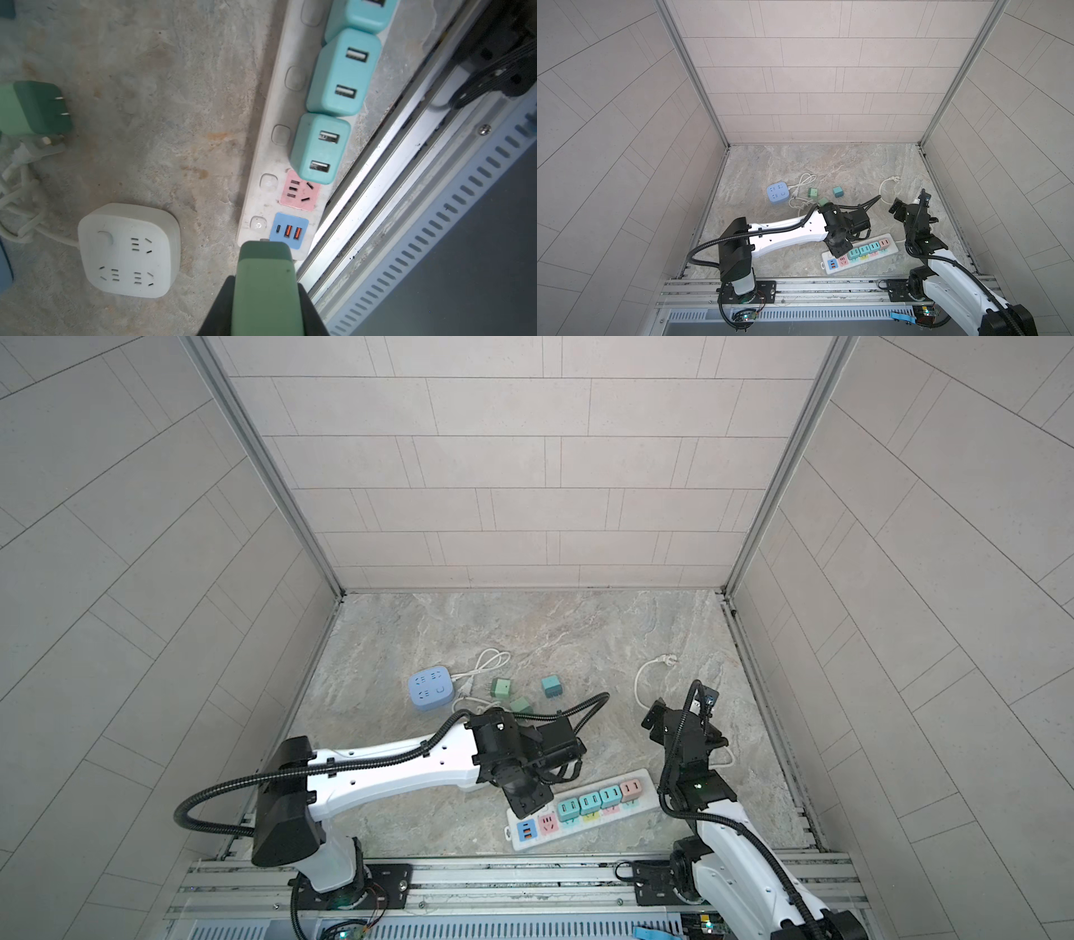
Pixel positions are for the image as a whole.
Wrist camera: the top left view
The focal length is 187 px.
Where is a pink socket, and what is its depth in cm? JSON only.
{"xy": [300, 190], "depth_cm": 17.7}
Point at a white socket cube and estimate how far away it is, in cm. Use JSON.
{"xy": [129, 250], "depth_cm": 19.9}
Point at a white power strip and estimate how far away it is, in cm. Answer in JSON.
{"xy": [279, 96], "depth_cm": 15.3}
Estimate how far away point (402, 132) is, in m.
0.192
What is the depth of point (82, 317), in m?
0.273
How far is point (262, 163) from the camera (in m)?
0.170
